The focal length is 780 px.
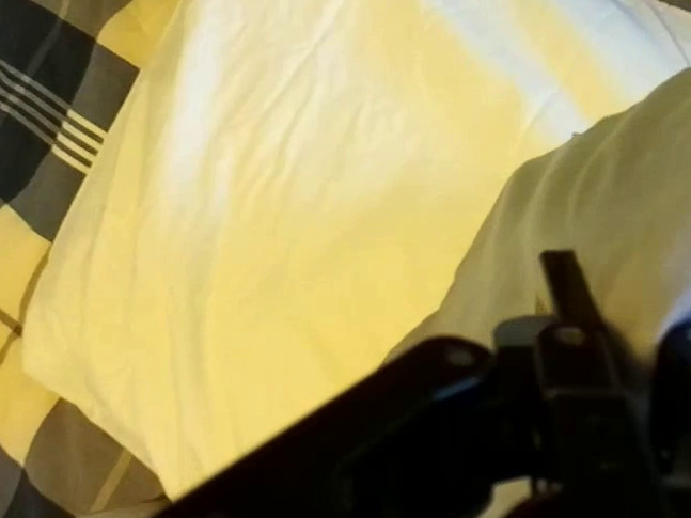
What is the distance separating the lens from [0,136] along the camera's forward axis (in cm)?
74.8

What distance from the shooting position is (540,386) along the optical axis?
0.108 m

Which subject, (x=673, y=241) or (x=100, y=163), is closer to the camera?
(x=673, y=241)

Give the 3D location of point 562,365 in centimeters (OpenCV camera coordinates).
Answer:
(3.3, 1.6, 11.7)

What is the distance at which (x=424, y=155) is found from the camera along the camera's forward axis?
46.5 centimetres

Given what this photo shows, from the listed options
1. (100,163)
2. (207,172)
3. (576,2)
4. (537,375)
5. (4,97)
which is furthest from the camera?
(4,97)

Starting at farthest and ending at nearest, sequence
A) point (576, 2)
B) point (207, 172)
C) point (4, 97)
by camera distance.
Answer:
point (4, 97) → point (207, 172) → point (576, 2)

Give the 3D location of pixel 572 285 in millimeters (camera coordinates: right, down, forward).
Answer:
(43, 5, 146)

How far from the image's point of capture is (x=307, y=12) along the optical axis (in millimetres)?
532

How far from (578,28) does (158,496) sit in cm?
43.0

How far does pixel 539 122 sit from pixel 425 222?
87 millimetres

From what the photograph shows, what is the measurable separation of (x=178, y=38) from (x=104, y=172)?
0.121 metres

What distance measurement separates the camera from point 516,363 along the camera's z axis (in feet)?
0.412

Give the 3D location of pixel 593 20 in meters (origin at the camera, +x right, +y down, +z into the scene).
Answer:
(0.145, -0.139, 0.439)

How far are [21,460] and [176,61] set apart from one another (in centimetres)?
33.3

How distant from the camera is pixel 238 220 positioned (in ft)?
1.715

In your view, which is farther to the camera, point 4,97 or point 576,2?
point 4,97

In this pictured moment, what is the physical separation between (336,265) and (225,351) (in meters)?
0.092

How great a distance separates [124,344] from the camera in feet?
1.825

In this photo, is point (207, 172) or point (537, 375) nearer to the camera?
point (537, 375)

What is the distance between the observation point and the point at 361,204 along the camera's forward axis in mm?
479

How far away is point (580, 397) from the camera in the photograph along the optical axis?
101 millimetres
